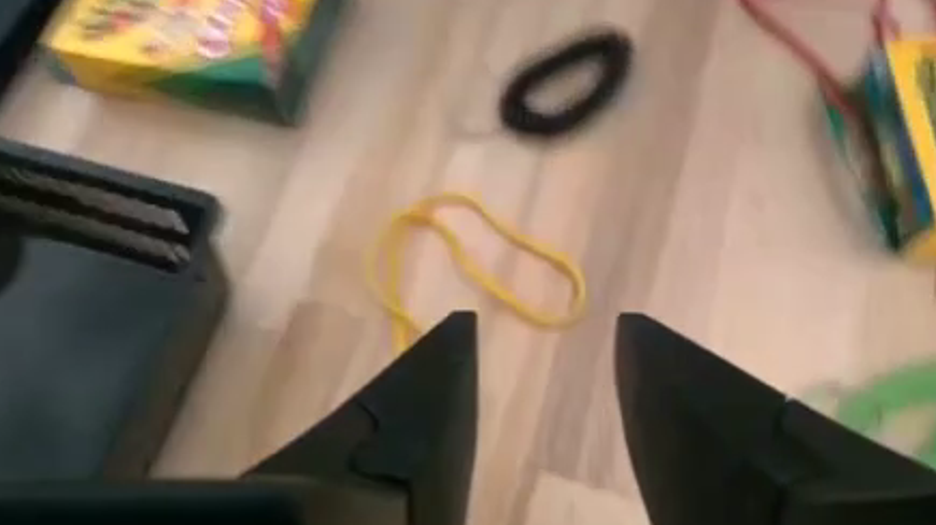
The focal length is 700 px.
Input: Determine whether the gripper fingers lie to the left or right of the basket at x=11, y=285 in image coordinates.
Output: right
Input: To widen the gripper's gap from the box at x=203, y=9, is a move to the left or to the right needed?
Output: right
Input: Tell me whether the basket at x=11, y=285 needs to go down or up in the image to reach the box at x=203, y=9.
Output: up
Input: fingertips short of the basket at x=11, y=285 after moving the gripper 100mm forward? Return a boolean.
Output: True
